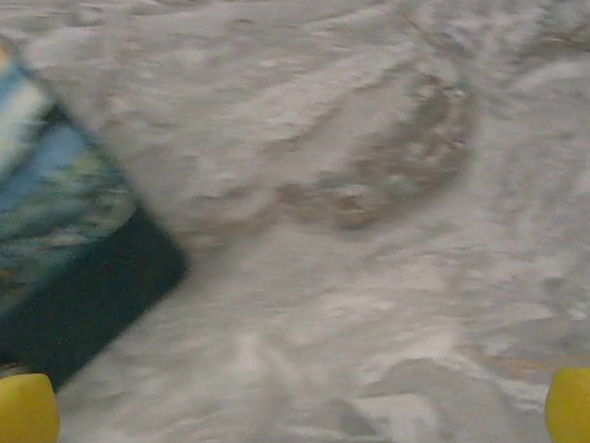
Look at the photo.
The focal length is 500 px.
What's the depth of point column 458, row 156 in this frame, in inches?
9.6in
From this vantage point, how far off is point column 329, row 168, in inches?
9.8in
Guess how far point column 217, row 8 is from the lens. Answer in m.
0.306m
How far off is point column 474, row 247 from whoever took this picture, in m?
0.224m
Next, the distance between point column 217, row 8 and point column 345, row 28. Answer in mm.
83mm
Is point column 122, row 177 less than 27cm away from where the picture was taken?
yes
